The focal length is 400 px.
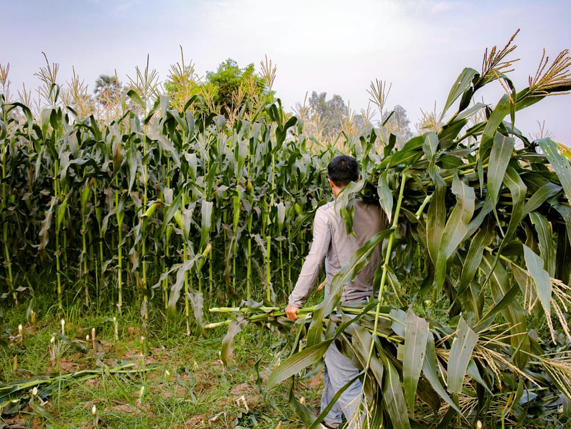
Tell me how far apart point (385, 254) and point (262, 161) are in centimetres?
284

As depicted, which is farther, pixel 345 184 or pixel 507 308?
pixel 345 184

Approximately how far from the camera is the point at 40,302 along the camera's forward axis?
4021mm

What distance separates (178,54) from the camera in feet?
11.6

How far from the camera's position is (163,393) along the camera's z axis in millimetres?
2961

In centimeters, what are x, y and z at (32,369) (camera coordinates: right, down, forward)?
(-207, 126, 320)

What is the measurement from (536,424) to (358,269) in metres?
1.71

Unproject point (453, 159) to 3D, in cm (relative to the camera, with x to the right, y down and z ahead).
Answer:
(84, -28, 202)

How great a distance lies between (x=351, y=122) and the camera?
6.35 meters

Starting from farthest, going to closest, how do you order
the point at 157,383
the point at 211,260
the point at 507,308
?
1. the point at 211,260
2. the point at 157,383
3. the point at 507,308

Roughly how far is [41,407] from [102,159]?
246 cm

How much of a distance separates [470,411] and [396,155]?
5.43 ft

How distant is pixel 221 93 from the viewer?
1994 centimetres

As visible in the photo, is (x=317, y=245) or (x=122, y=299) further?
(x=122, y=299)

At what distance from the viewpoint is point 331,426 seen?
2669mm

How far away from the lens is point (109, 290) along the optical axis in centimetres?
419

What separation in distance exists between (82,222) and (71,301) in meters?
0.88

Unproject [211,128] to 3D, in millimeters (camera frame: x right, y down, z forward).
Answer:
(-918, -1070, 4934)

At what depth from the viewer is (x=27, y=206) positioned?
409cm

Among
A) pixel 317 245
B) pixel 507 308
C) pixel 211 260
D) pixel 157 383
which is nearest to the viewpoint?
pixel 507 308

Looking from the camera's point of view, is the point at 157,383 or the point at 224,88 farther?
the point at 224,88

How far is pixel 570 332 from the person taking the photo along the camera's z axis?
3775 mm

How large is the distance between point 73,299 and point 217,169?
1.97 m
